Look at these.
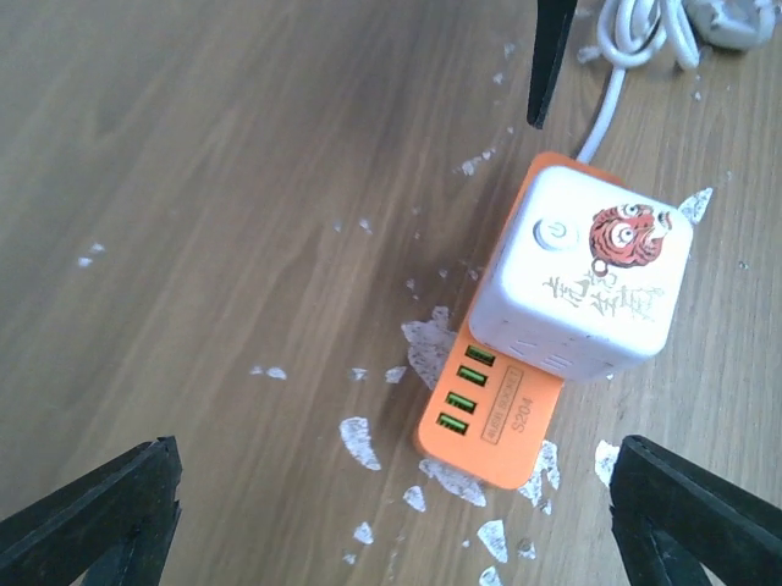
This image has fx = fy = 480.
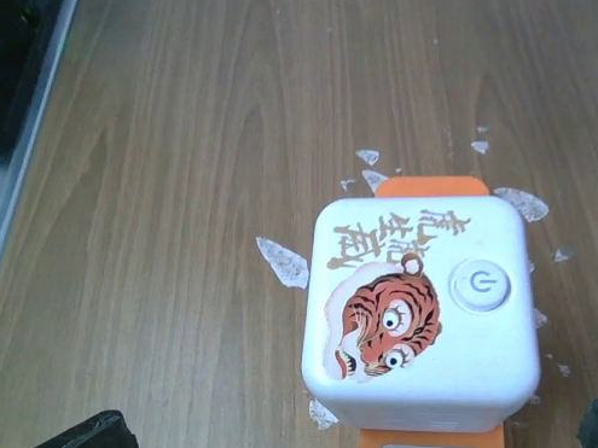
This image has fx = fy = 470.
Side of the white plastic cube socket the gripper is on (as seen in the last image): left
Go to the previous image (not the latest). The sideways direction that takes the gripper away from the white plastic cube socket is left.
